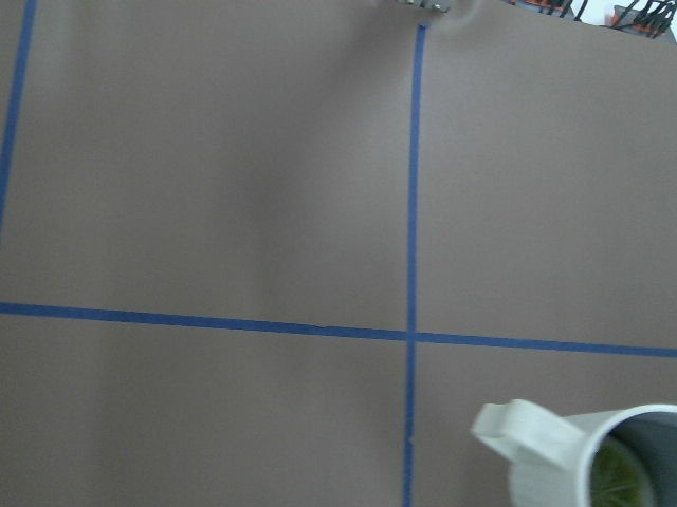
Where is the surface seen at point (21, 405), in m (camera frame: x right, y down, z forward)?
(-0.281, 0.132, 0.434)

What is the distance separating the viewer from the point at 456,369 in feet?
1.70

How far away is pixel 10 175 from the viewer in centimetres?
45.5

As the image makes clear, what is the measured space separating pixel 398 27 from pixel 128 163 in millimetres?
328

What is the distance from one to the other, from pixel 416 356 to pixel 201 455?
0.23m

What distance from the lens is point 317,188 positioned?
51.3 centimetres

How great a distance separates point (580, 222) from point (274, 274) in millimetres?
358

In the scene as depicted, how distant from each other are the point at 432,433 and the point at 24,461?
0.38m

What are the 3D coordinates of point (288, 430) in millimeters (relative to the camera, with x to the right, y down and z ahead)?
(-49, 169, 476)

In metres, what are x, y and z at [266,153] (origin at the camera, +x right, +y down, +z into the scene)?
(-0.075, -0.106, 0.507)

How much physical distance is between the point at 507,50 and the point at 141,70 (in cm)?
41.0

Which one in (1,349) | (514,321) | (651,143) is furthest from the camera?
(651,143)

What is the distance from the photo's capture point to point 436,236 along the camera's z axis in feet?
1.75

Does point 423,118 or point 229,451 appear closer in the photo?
point 229,451

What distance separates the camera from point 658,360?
1.865ft

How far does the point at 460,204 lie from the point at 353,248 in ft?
0.43

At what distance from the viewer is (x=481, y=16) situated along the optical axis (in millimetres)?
578

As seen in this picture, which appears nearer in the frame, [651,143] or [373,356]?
[373,356]

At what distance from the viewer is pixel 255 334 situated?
1.580 feet

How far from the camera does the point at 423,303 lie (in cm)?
52.0

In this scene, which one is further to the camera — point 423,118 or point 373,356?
point 423,118

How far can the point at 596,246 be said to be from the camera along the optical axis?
1.874 ft

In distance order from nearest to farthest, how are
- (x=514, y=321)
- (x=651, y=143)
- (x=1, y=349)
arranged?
(x=1, y=349) < (x=514, y=321) < (x=651, y=143)
